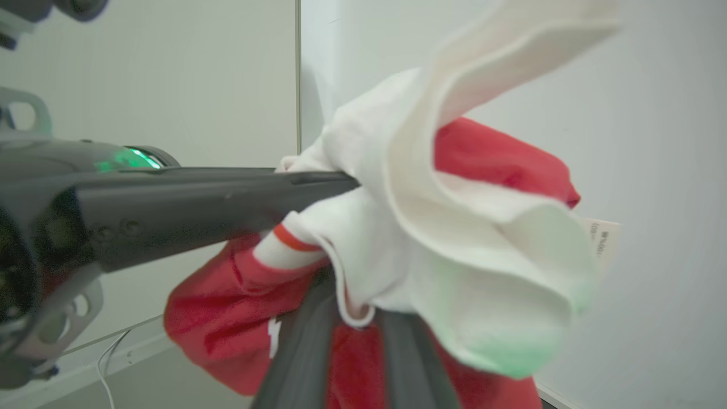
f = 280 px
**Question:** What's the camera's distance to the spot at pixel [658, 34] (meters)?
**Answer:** Its depth is about 0.362 meters.

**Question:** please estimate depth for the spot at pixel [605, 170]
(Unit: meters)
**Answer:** That's 0.453 meters.

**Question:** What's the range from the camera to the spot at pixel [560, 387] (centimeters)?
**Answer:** Depth: 59.7 centimeters.

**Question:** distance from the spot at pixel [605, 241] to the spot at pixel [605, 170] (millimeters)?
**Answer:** The distance is about 123 millimeters.

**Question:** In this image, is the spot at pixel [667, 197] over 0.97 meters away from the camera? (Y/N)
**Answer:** N

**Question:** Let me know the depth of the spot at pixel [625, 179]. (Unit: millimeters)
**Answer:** Approximately 436 millimeters.

